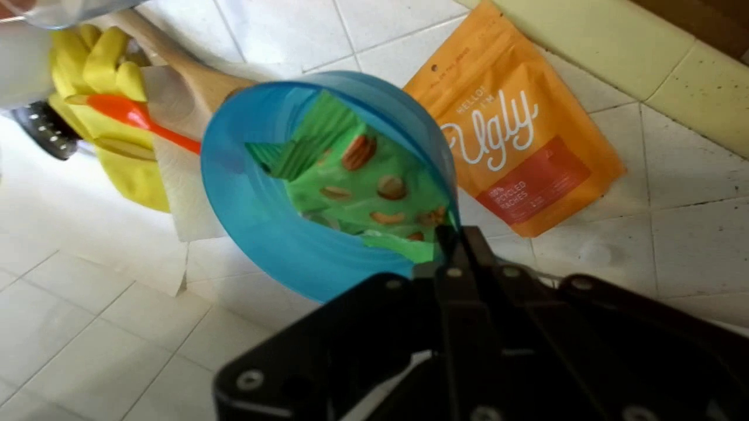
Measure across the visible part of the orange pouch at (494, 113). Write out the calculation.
True size ≈ 18.2 cm
Edges: (441, 45), (573, 213)
Apparent size = √((573 - 441)² + (213 - 45)²) = 214 px
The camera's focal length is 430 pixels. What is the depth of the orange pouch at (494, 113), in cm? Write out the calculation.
Distance = focal length × true size / apparent size = 430 × 18.2 / 214 = 36.6 cm
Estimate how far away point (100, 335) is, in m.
0.537
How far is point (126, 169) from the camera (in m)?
0.485
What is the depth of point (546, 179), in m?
0.362
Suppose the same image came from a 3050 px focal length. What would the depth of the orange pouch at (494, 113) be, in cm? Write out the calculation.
Distance = focal length × true size / apparent size = 3050 × 18.2 / 214 = 259.4 cm
